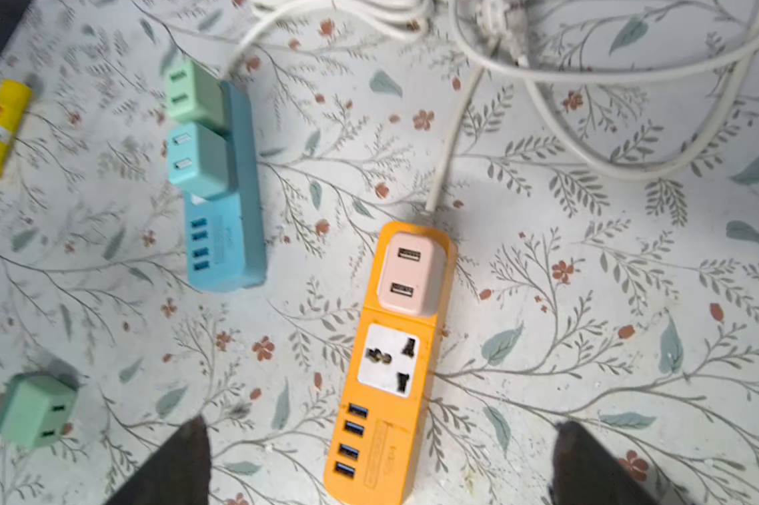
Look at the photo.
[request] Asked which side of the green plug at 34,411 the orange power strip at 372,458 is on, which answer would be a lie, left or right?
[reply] left
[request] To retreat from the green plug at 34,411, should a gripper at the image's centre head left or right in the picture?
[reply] right
